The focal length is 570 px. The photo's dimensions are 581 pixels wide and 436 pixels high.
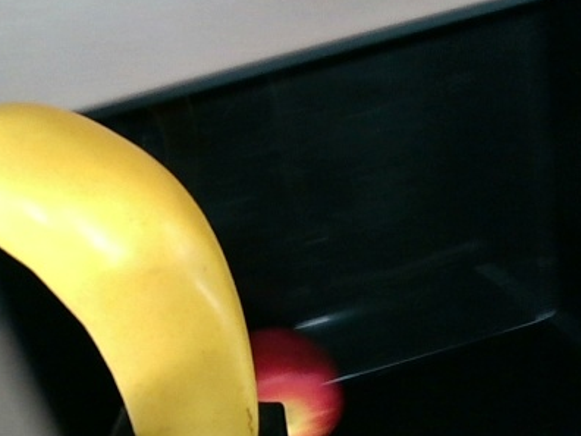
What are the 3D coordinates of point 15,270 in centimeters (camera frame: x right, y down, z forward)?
(-12.9, 2.5, 25.5)

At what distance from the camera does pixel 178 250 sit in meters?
0.128

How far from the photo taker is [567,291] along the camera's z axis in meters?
0.396

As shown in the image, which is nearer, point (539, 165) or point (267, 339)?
point (267, 339)

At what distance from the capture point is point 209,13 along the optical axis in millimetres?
300

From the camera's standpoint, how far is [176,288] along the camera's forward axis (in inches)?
5.02

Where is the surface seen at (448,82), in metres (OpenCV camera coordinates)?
(0.091, -0.078, 0.339)

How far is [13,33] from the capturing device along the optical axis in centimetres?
28.2

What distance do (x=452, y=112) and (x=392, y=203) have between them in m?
0.064

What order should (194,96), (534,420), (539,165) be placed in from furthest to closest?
(539,165) → (534,420) → (194,96)

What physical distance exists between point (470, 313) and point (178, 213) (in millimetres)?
312

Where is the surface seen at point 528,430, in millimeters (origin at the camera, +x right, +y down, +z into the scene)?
(137, 123, 340)

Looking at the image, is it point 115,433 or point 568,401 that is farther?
point 568,401

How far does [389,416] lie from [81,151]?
300 mm

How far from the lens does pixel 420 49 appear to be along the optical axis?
32.9 centimetres

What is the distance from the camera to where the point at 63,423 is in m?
0.266

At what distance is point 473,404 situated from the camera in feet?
1.196

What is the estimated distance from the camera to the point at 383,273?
37.5 centimetres

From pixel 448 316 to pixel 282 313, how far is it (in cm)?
11.6

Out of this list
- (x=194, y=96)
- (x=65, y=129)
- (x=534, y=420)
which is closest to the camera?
(x=65, y=129)

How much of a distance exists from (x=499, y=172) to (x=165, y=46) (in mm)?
217

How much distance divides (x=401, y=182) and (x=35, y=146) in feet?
0.856

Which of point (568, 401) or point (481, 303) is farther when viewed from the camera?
point (481, 303)
